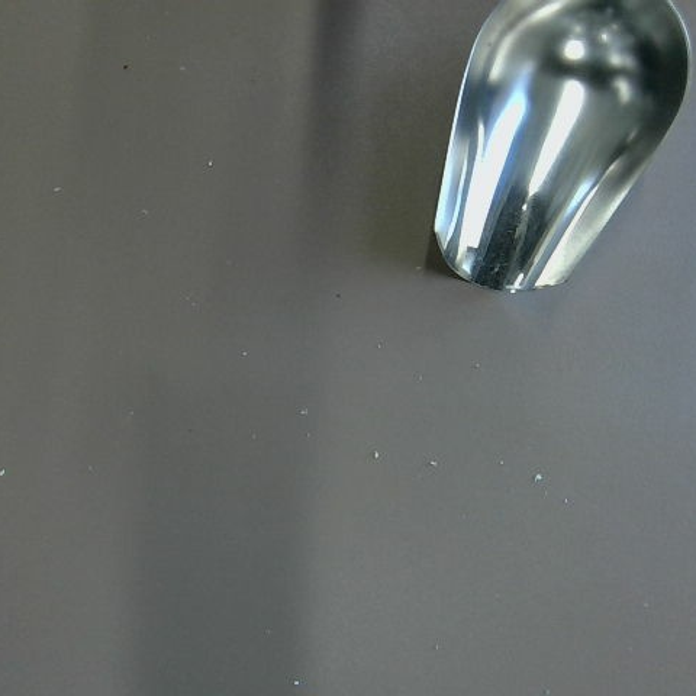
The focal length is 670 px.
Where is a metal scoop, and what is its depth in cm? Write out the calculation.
Location: (574, 87)
Edge pixels: (456, 118), (649, 159)
Size in pixels = sqrt((649 - 456)^2 + (159 - 118)^2) = 197 px
Physical size ≈ 9.2 cm
Depth = focal length * physical size / size in pixels = 670 * 9.2 / 197 = 31.3 cm
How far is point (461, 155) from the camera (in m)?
0.322
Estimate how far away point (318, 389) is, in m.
0.346
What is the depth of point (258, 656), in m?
0.343
